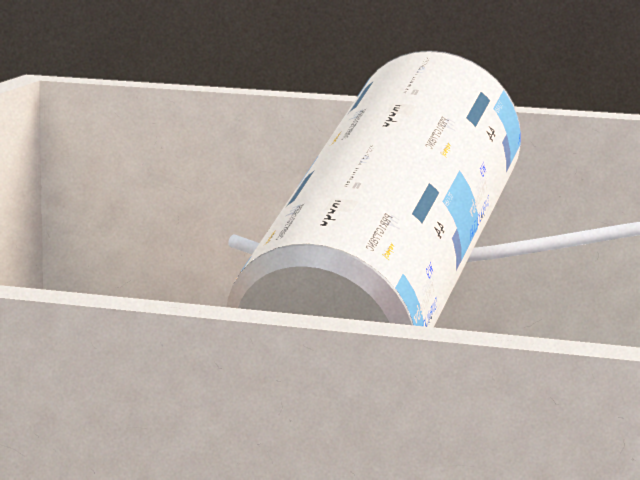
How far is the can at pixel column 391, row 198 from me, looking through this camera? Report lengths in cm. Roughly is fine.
about 63 centimeters

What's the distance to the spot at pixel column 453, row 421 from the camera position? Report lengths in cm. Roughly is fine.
about 50 centimeters

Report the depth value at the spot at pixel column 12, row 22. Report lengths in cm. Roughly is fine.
about 128 centimeters

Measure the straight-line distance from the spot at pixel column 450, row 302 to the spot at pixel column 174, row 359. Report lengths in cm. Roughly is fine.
about 30 centimeters

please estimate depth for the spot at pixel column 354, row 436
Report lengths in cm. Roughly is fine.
about 51 centimeters

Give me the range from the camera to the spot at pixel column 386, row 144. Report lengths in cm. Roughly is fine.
about 66 centimeters

